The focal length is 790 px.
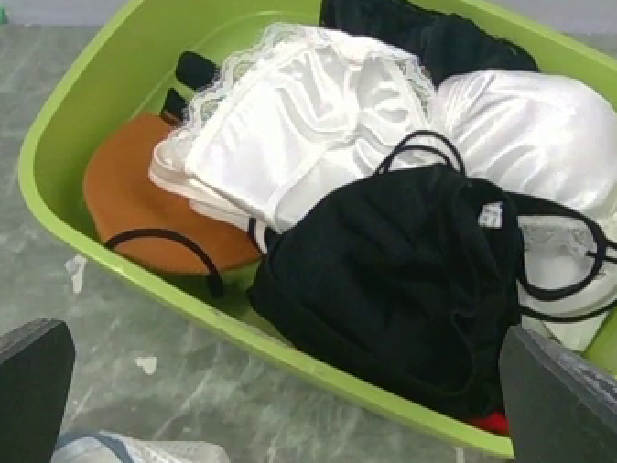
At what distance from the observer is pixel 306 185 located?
0.458 metres

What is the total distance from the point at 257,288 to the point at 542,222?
0.542 feet

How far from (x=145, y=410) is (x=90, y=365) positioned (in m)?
0.044

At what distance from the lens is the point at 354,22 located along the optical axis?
0.485 m

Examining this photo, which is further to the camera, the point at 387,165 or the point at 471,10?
the point at 471,10

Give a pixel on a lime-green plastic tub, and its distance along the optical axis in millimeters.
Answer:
(110,79), 495 millimeters

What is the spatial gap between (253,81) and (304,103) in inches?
1.31

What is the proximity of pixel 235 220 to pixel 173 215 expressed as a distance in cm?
3.8

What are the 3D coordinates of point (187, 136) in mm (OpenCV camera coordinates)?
(-67, -52, 439)

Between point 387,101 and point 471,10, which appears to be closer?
point 387,101

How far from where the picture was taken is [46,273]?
0.492m

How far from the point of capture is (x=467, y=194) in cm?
43.3

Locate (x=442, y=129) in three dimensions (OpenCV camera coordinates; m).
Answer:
(0.076, -0.058, 0.450)

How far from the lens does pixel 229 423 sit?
45.0 cm

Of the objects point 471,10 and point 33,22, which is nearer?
point 471,10

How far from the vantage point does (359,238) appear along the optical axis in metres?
0.415

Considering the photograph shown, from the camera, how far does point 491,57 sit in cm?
51.3

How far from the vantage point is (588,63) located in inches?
20.00
